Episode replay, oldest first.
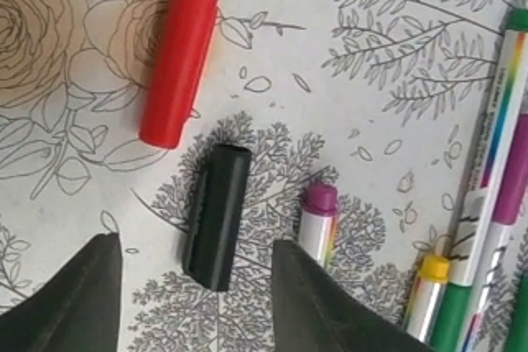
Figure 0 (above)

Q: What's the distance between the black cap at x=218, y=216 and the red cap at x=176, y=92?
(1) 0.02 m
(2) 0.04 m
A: (2)
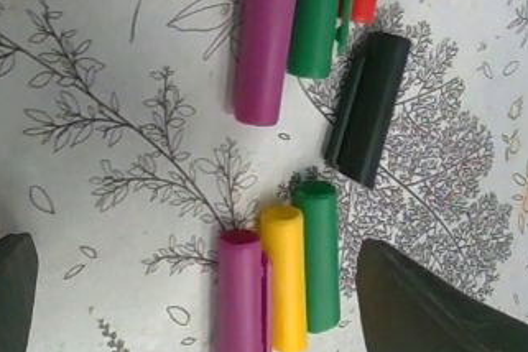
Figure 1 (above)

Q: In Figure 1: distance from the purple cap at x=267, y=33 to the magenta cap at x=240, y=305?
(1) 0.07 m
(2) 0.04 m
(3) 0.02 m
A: (1)
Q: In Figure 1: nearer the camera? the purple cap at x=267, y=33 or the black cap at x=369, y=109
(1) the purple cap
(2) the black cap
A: (1)
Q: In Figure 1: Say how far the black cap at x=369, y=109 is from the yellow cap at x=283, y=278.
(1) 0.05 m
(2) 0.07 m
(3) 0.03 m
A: (1)
